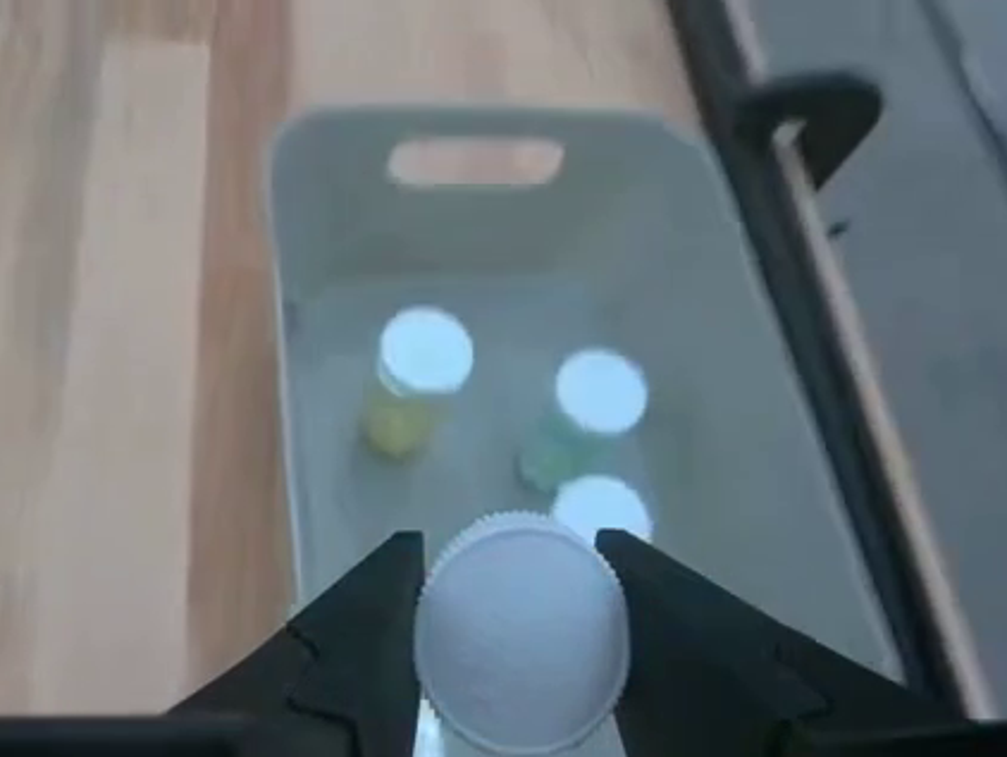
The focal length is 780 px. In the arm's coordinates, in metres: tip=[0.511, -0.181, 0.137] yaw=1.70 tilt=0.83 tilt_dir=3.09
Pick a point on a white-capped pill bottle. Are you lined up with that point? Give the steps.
White-capped pill bottle: pixel (523, 636)
Going straight down, the gripper lands at: (510, 557)
Gap right in the picture ≈ -0.004 m
Gap up in the picture ≈ -0.015 m
Picture right, in the arm's axes = (cos(yaw), sin(yaw)) = (cos(1.70), sin(1.70)) = (-0.129, 0.992)
Picture up, in the arm's axes = (-sin(yaw), cos(yaw)) = (-0.992, -0.129)
Move = gap right × picture right + gap up × picture up = -0.004 × (-0.129, 0.992) + (-0.015) × (-0.992, -0.129) = (0.015, -0.002) m
New position = tip + move = (0.511, -0.181) + (0.015, -0.002) = (0.526, -0.183) m
Distance to move = √(0.015² + (-0.002)²) = 0.015 m
Lined up (within 0.02 m)? 0.015 < 0.02, so yes
